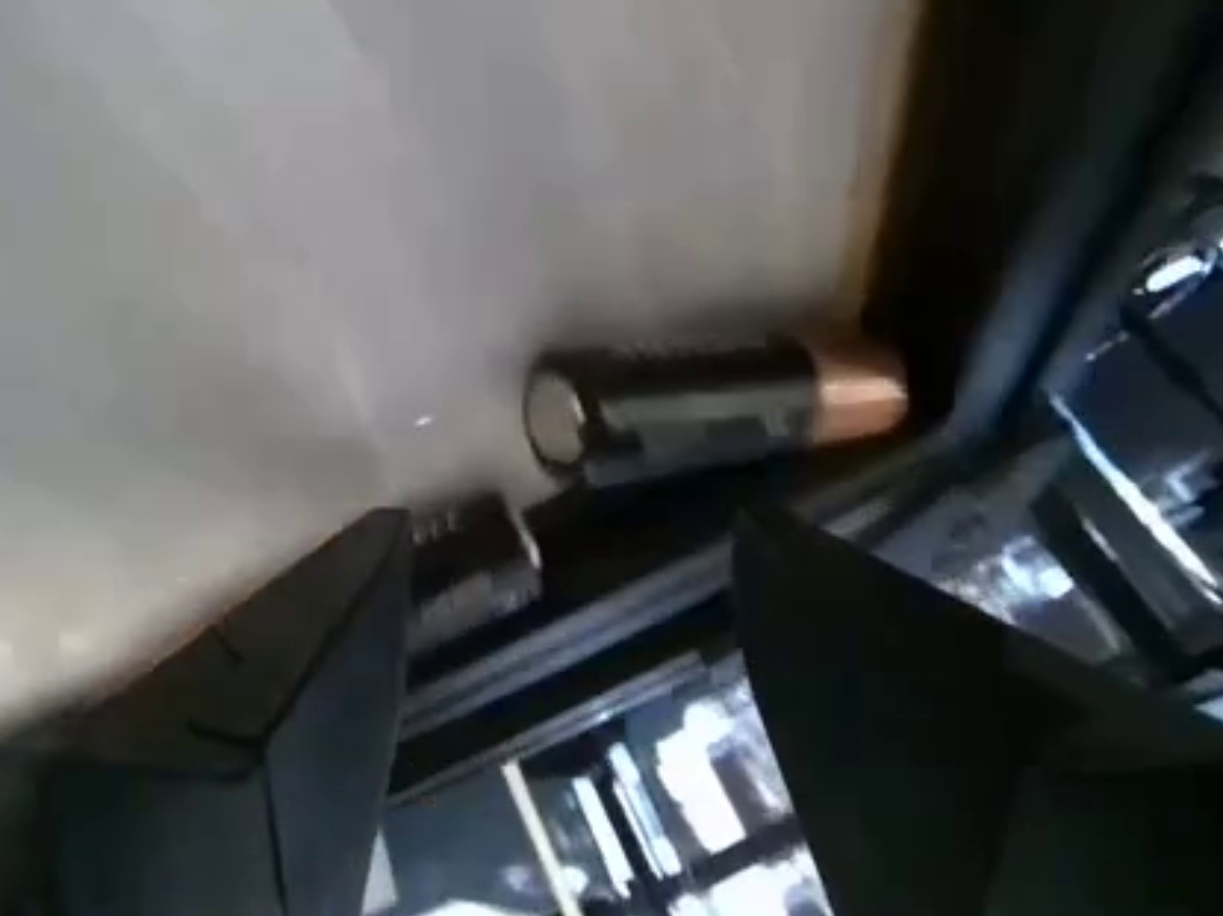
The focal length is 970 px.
The true width of the battery seen at (638, 413) is 1.3 cm.
In this image, the depth of the battery seen at (638, 413) is roughly 10.3 cm.
At its longest, the battery seen at (638, 413) measures roughly 4.7 cm.
